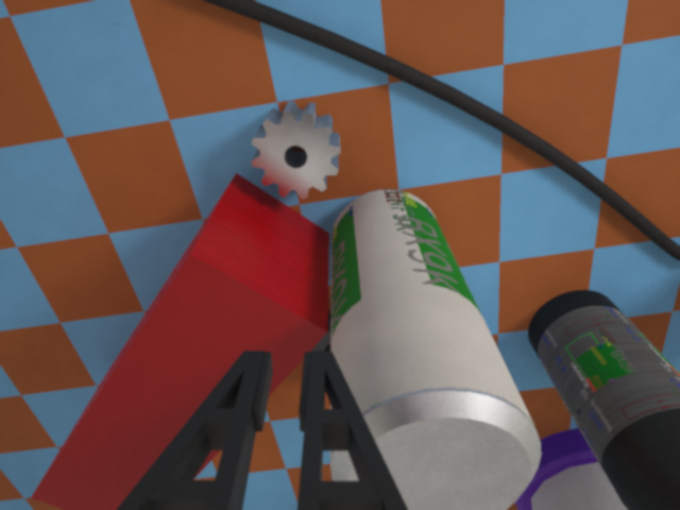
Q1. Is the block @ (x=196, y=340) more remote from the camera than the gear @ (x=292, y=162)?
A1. No

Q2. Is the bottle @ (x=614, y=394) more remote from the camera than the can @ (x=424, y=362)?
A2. Yes

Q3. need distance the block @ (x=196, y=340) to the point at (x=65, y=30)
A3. 136 millimetres

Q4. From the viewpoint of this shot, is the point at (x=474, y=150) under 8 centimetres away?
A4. No

